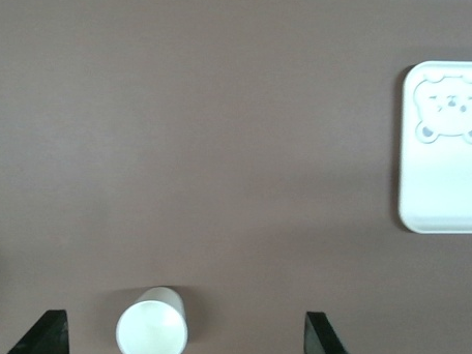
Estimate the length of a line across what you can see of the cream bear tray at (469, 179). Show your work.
Actual span ≈ 22.2 cm
Opposite edges: (469, 62), (469, 232)
Span in the image = 232 - 62 = 170 px
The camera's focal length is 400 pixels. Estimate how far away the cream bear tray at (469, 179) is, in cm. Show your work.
Depth = focal length * actual span / span in the image = 400 * 22.2 / 170 = 52.2 cm
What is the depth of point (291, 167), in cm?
52.3
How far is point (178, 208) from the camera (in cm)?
52.4
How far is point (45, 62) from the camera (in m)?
0.510
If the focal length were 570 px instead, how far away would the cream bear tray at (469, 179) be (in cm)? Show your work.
Depth = focal length * actual span / span in the image = 570 * 22.2 / 170 = 74.4 cm
